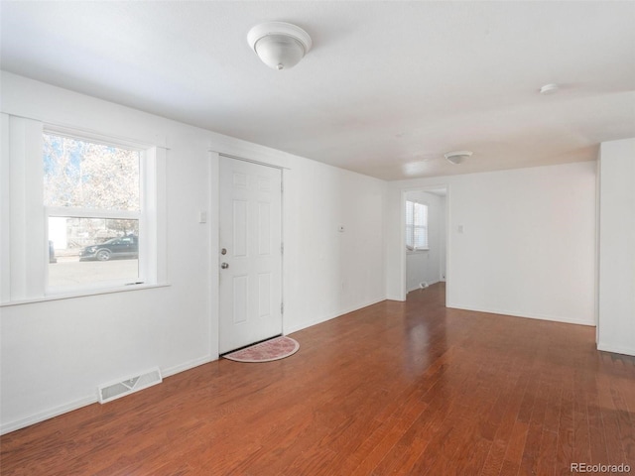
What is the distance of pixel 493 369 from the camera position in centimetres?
319

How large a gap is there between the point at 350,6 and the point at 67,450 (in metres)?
2.94

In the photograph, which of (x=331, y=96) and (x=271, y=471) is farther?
(x=331, y=96)

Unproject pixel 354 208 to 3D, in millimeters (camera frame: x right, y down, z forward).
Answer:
(627, -493, 5566)

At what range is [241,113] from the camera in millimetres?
2883

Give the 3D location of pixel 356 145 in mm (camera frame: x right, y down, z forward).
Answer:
(460, -1088, 3877)

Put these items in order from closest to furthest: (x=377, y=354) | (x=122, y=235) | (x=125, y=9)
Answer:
(x=125, y=9) → (x=122, y=235) → (x=377, y=354)

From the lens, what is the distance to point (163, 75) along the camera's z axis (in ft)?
7.20

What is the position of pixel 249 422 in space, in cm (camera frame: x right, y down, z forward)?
(-48, 130, 232)

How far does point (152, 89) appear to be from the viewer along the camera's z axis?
2418 millimetres

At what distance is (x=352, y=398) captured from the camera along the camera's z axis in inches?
104

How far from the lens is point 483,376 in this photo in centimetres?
304

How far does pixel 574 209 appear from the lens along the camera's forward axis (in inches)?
186

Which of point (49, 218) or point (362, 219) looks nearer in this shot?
point (49, 218)

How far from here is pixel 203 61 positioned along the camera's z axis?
202cm

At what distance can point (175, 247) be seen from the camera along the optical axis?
124 inches

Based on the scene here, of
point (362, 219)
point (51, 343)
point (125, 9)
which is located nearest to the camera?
point (125, 9)

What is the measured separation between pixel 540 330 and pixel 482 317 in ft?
2.61

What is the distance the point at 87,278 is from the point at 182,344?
3.38 feet

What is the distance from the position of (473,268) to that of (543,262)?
0.98 meters

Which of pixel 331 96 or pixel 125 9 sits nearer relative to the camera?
pixel 125 9

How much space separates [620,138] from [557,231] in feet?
5.47

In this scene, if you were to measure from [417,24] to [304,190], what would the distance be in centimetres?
306
